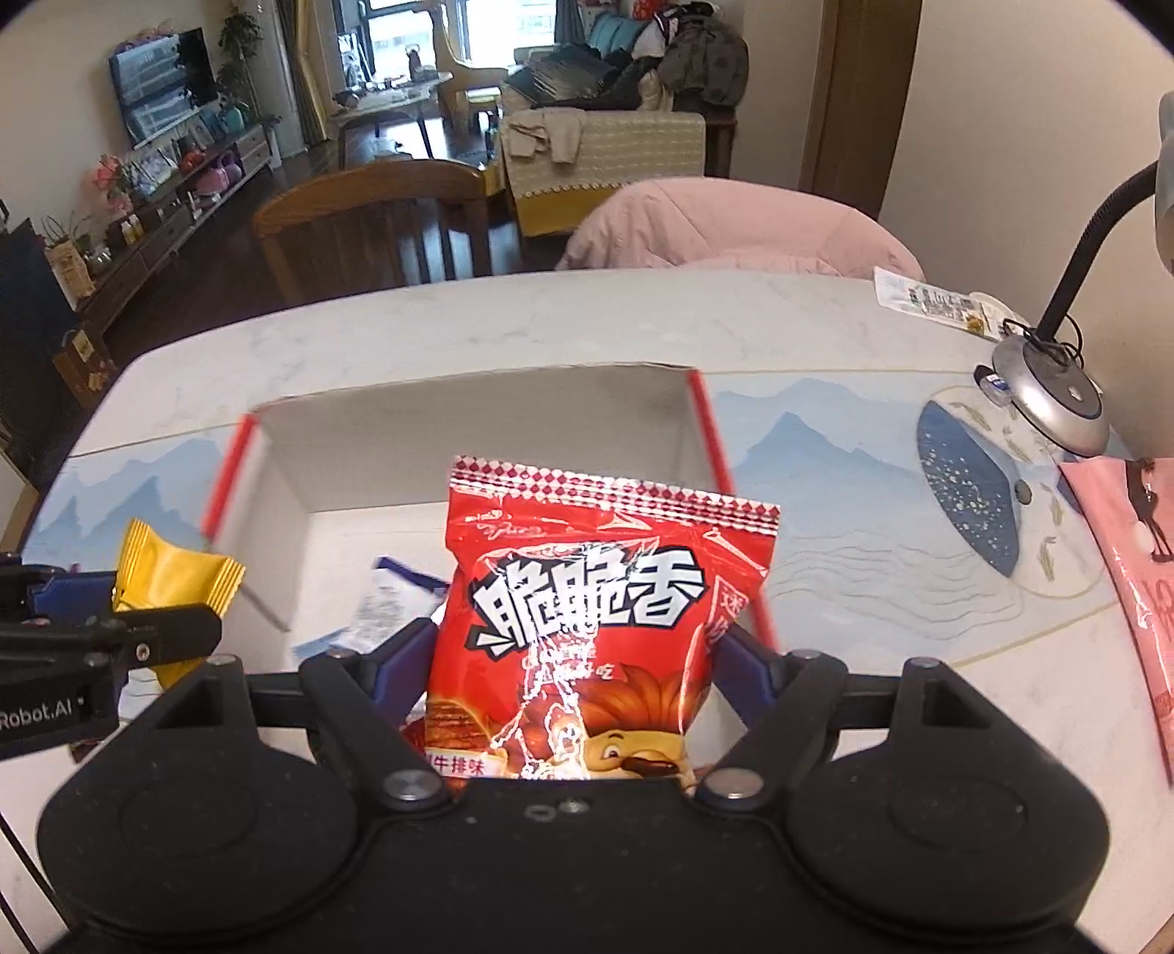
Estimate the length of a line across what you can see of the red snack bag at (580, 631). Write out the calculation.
Actual size ≈ 6.6 cm
Opposite edges: (442, 615), (712, 648)
Size in pixels = √((712 - 442)² + (648 - 615)²) = 272 px
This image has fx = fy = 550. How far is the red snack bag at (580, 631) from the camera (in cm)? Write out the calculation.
Depth = focal length × actual size / size in pixels = 550 × 6.6 / 272 = 13.3 cm
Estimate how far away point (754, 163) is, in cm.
169.7
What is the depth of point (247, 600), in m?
0.270
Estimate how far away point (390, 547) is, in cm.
35.2
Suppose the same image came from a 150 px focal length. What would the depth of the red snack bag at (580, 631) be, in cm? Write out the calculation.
Depth = focal length × actual size / size in pixels = 150 × 6.6 / 272 = 3.6 cm
